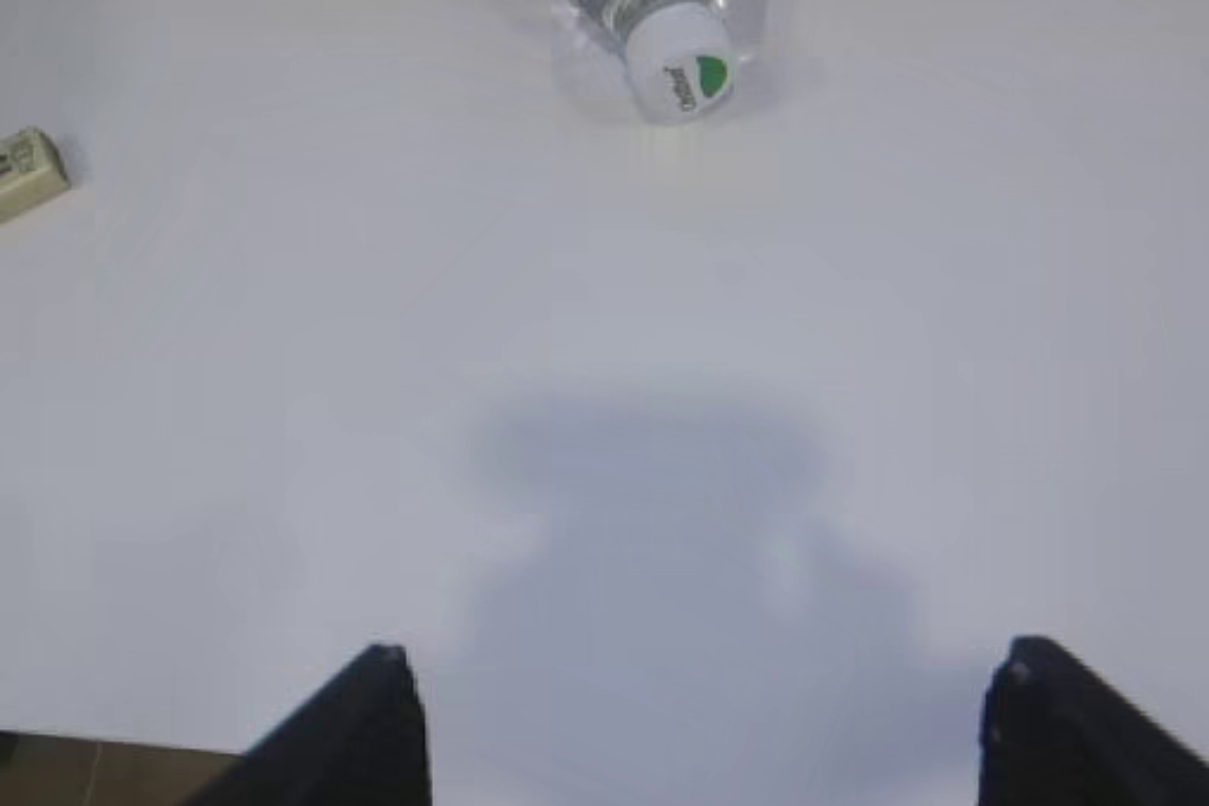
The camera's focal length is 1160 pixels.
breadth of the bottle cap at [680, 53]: 3 cm
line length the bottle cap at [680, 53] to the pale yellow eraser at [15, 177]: 23 cm
